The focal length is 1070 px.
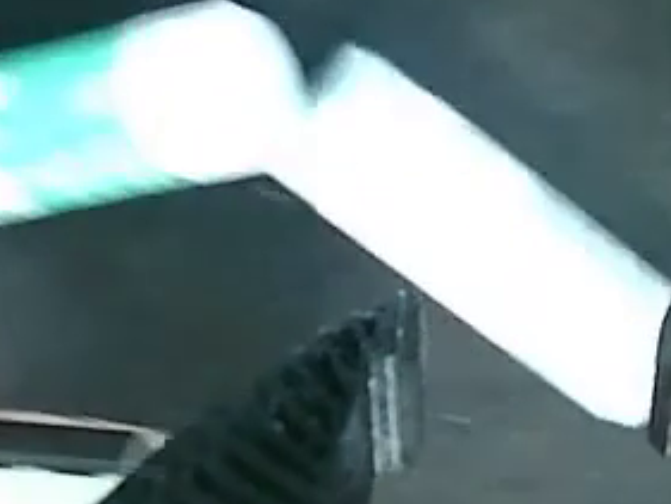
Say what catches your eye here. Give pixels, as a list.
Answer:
- white block (471, 230)

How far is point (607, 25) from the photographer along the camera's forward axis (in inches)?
5.49

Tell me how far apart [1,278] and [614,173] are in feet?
0.34

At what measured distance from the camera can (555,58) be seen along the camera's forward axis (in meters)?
0.14

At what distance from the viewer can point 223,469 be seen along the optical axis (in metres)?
0.11

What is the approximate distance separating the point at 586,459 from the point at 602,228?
50 millimetres

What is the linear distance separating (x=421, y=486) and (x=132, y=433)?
0.05 metres

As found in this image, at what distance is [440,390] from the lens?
18.5cm

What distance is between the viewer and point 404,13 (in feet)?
0.47

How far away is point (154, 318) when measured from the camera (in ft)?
0.62

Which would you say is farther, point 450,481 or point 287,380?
point 450,481

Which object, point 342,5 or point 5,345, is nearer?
point 342,5

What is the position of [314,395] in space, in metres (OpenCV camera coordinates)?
(-0.002, 0.015, 0.119)

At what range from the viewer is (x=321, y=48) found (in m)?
0.15

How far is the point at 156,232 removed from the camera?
177 millimetres

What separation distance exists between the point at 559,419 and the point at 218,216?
0.218 ft

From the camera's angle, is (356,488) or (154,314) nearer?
(356,488)

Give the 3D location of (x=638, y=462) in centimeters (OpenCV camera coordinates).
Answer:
(5.3, 3.7, 18.5)
